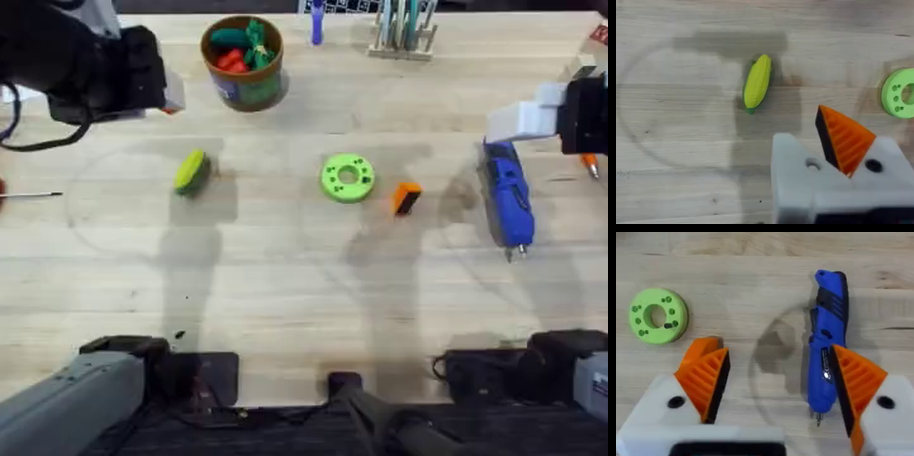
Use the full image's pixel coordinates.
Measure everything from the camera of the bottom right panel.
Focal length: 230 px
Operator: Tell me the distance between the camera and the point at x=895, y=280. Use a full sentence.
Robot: From the viewpoint of this photo, the point at x=895, y=280 is 345 mm away.
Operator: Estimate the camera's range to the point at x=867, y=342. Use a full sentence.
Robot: The z-distance from the camera to the point at x=867, y=342 is 356 mm.
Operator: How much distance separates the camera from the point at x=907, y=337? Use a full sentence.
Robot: The depth at the point at x=907, y=337 is 349 mm.
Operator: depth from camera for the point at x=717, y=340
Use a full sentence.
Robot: From the viewpoint of this photo, the point at x=717, y=340 is 381 mm away.
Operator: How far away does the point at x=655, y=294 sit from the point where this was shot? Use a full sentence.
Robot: From where the picture was taken, the point at x=655, y=294 is about 368 mm away.
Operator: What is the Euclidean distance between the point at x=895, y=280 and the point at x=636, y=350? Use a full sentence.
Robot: The vector from the point at x=895, y=280 to the point at x=636, y=350 has a length of 431 mm.
